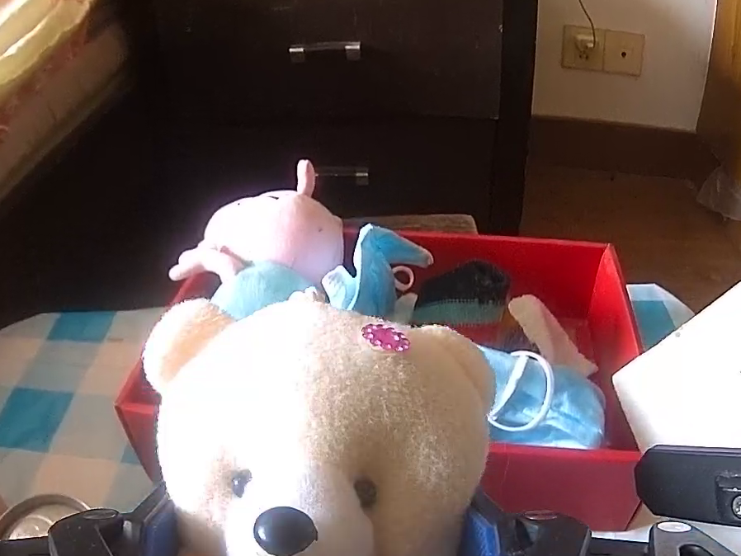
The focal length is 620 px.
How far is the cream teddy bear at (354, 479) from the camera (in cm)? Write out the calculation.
True span ≈ 6.2 cm
Opposite edges: (166, 487), (481, 475)
Apparent span = √((481 − 166)² + (487 − 475)²) = 315 px
Depth = focal length × true span / apparent span = 620 × 6.2 / 315 = 12.2 cm
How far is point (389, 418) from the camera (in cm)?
11.5
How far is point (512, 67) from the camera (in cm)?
70.2
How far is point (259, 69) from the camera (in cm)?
74.9
